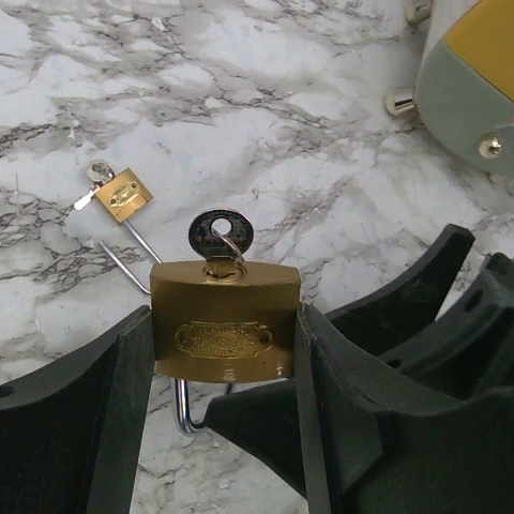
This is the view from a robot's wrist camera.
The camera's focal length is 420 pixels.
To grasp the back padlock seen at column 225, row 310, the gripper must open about 4.6 cm.
